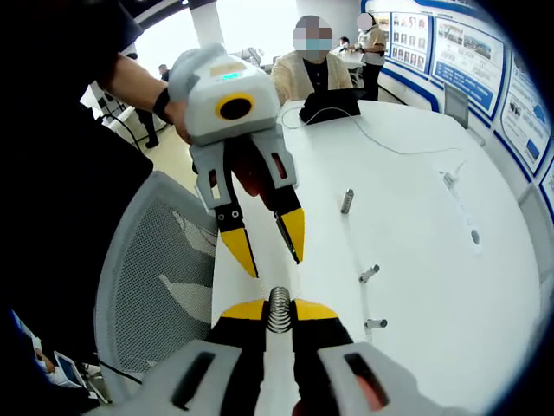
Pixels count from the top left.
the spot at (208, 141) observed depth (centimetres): 13.6
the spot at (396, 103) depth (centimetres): 215.8
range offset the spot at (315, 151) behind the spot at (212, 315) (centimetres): 19.1
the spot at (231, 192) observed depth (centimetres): 15.3
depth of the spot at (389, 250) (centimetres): 27.4
